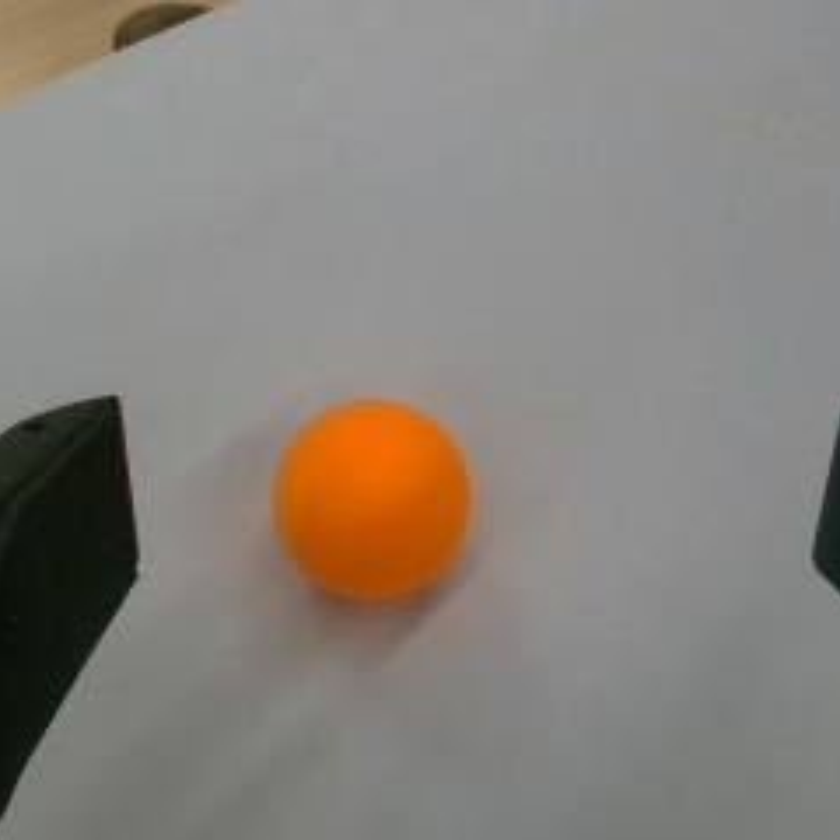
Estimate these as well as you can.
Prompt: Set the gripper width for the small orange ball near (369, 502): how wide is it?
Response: It's about 3.8 cm across.

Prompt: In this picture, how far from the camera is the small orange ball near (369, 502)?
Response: Close to 14.2 cm.

